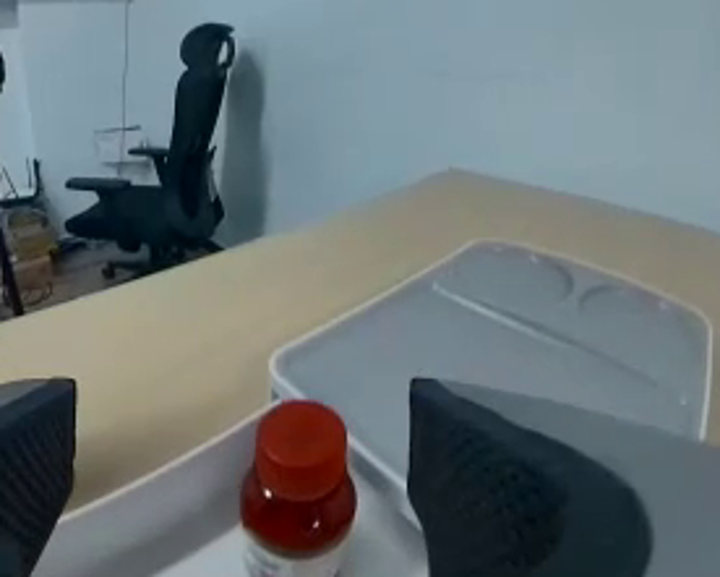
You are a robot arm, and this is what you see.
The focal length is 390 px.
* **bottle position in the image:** (296,502)
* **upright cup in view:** No.
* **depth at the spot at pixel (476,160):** 96.7 cm.
